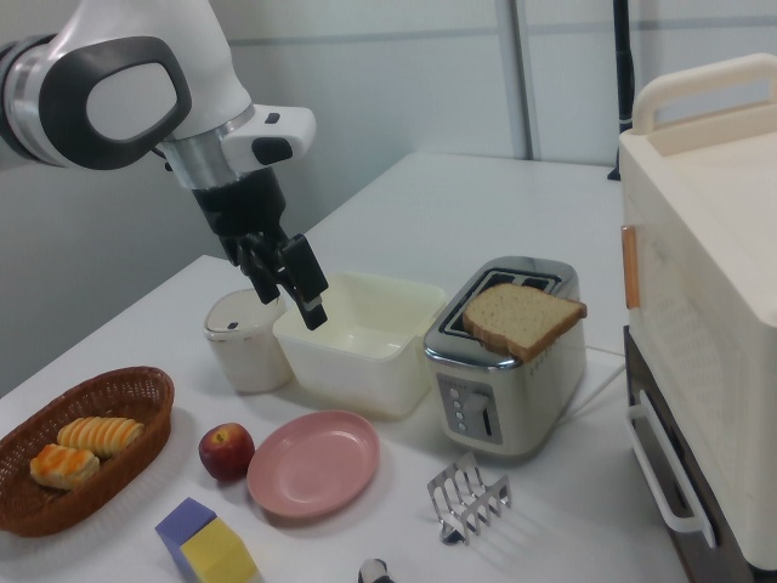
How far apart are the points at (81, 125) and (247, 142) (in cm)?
13.6
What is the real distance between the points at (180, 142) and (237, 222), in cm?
8.7
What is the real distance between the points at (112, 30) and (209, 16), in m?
0.082
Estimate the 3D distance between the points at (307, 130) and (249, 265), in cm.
17.7
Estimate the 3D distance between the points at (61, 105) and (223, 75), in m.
0.138
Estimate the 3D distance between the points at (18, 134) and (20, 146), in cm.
2.1
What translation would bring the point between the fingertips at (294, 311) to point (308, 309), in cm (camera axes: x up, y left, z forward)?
0.4, -2.1, -6.0
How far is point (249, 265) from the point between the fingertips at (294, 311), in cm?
6.5
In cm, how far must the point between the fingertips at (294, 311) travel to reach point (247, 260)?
7.2
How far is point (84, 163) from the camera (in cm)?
54.0
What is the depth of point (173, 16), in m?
0.558
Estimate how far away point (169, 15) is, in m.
0.557
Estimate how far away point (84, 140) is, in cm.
52.5
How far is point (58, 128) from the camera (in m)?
0.519
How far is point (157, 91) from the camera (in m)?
0.546
